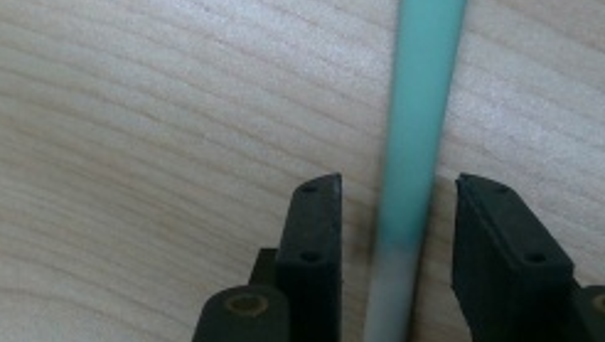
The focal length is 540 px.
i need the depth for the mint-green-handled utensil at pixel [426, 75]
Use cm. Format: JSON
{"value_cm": 10.9}

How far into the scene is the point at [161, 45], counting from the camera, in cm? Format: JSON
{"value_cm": 12.0}

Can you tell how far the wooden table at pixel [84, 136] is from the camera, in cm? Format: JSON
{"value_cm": 12.2}

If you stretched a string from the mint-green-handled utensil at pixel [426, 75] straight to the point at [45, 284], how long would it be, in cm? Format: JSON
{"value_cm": 9.5}

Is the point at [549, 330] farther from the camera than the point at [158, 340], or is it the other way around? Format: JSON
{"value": "point at [158, 340]"}

